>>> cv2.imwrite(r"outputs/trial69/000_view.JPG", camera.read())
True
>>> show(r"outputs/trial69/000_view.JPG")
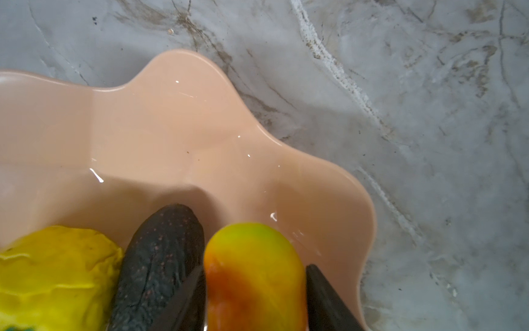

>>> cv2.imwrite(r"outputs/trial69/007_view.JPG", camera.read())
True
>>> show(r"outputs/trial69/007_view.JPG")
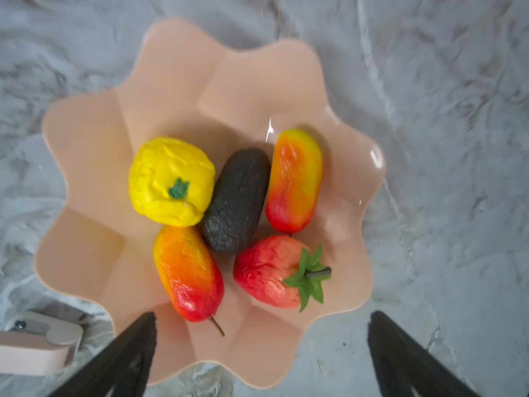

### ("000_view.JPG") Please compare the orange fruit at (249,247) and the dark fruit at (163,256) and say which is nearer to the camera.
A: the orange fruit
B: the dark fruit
A

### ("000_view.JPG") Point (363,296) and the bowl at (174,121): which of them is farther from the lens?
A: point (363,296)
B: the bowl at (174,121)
A

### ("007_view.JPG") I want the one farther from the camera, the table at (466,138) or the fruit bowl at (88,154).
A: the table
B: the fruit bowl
A

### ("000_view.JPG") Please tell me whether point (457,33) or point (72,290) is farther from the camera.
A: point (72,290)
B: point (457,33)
B

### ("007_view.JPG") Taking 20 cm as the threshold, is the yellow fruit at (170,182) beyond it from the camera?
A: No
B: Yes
A

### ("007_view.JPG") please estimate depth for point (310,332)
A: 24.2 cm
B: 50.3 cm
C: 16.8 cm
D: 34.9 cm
A

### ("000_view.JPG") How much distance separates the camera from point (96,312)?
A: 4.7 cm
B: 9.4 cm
B

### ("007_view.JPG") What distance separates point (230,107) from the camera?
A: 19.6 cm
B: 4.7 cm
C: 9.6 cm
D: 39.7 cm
A

